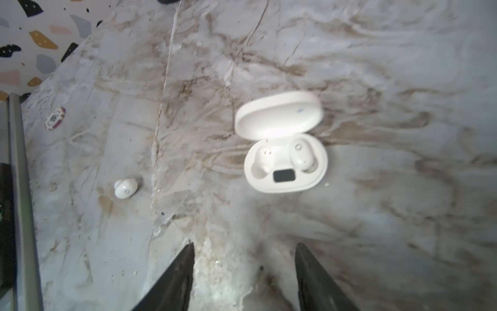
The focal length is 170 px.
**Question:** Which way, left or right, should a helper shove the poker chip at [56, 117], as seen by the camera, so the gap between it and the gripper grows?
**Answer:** Left.

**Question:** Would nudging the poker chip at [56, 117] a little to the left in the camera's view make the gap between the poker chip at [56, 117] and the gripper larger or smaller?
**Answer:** Larger.

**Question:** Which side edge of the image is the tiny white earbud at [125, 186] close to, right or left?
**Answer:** Left.

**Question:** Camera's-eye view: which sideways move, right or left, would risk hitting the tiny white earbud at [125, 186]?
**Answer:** Left.

